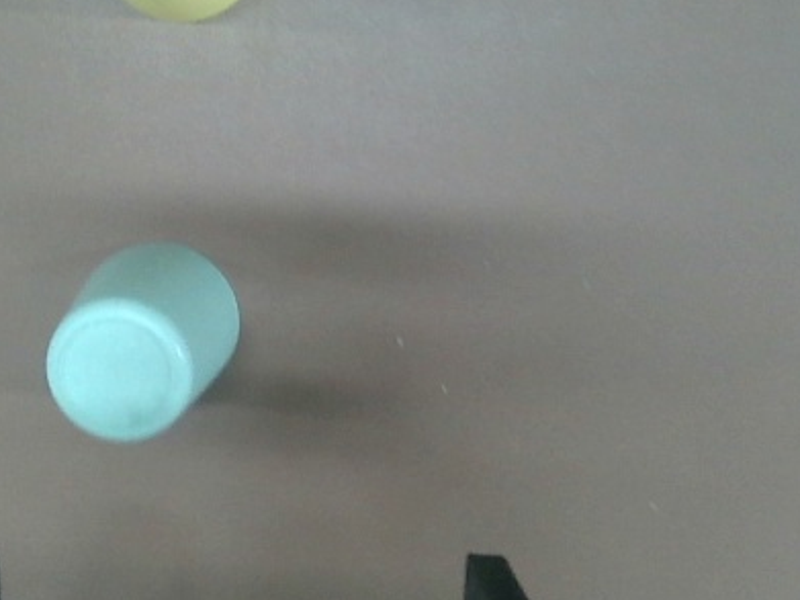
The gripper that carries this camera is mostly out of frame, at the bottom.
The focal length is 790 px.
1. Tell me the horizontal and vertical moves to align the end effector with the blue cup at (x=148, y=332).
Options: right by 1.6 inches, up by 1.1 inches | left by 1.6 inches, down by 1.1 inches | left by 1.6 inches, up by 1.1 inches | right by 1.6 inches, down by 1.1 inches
left by 1.6 inches, up by 1.1 inches
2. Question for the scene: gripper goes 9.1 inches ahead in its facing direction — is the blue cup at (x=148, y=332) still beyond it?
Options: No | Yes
No
